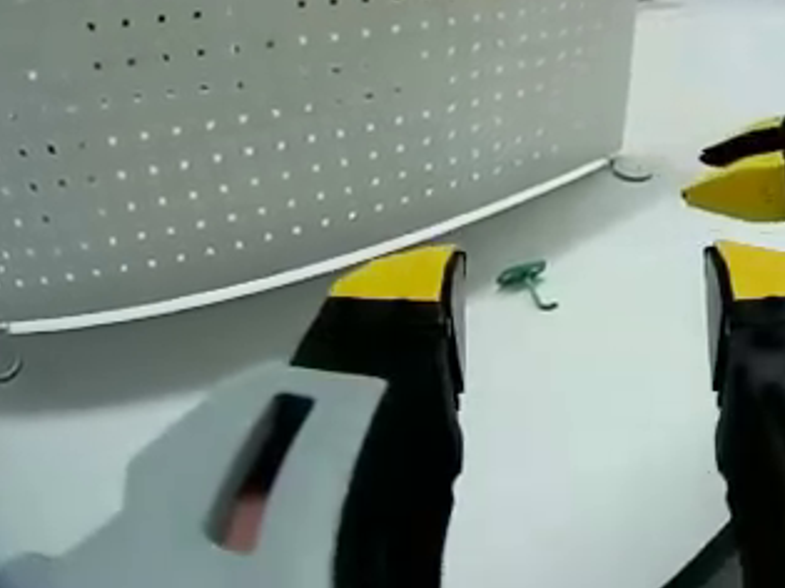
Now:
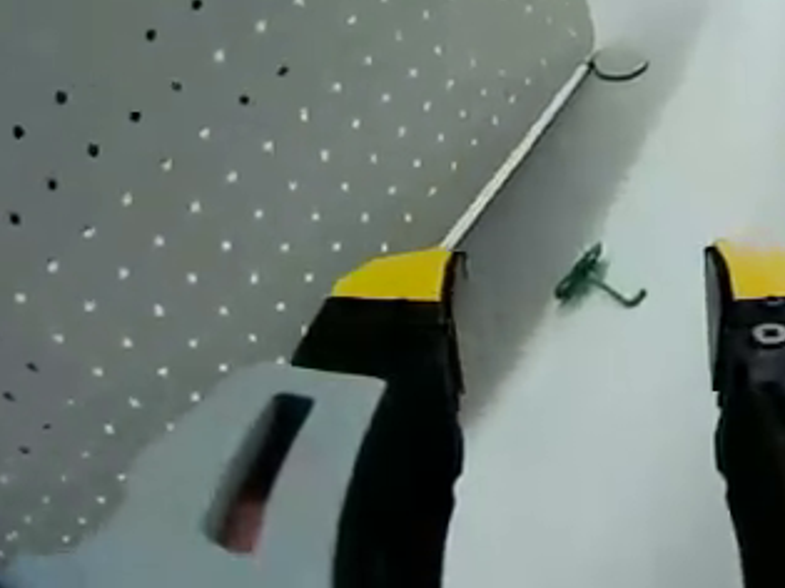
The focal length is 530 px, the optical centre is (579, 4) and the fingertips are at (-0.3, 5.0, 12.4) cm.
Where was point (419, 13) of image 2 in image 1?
[495, 67]
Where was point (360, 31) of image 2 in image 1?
[452, 59]
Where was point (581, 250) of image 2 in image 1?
[532, 266]
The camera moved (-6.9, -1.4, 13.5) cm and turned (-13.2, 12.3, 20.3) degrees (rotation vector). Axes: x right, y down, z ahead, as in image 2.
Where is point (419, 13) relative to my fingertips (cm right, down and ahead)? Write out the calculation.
In image 1: (495, 67)
Lens distortion: too large to triangulate
Estimated depth ≈ 31.1 cm
Right of the camera ≈ -9.7 cm
Down from the camera ≈ 0.6 cm
Offset = (right, down, depth) - fingertips = (-9.7, 0.6, 31.1) - (-0.3, 5.0, 12.4) = (-9.4, -4.4, 18.7) cm
Between the fingers? no
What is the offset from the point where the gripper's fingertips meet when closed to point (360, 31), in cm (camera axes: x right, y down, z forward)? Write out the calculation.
In image 1: (452, 59)
Lens distortion: too large to triangulate
Estimated depth ≈ 26.9 cm
Right of the camera ≈ -11.9 cm
Down from the camera ≈ 1.5 cm
Offset = (right, down, depth) - fingertips = (-11.9, 1.5, 26.9) - (-0.3, 5.0, 12.4) = (-11.6, -3.5, 14.5) cm
Between the fingers? no
